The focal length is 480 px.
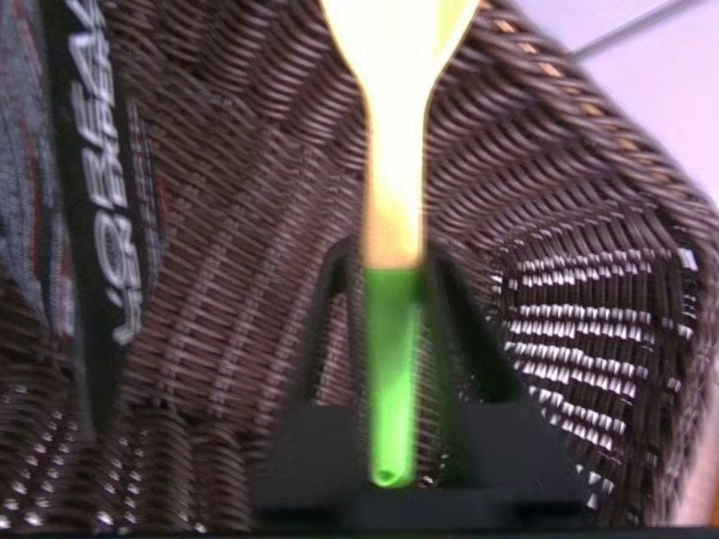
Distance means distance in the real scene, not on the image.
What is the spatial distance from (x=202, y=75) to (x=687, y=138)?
185 millimetres

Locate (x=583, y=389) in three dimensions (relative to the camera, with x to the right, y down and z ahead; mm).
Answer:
(96, 52, 211)

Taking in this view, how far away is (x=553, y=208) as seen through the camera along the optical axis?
0.683ft

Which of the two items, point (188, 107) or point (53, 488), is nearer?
point (53, 488)

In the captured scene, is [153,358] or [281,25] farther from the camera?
[153,358]

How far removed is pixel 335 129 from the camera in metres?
0.204

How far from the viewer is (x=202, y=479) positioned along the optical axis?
0.163 meters

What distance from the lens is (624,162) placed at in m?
0.169

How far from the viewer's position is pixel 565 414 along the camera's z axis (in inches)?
8.36

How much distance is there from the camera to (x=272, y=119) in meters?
0.206

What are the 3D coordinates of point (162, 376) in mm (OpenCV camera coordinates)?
(-77, 42, 187)

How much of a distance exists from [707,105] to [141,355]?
21.6 cm

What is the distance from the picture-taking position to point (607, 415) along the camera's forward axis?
19.9 centimetres

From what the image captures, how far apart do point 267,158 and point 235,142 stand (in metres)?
0.015

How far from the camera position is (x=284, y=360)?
0.688 feet

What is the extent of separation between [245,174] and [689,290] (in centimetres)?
18.4

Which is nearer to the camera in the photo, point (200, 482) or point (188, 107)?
point (200, 482)
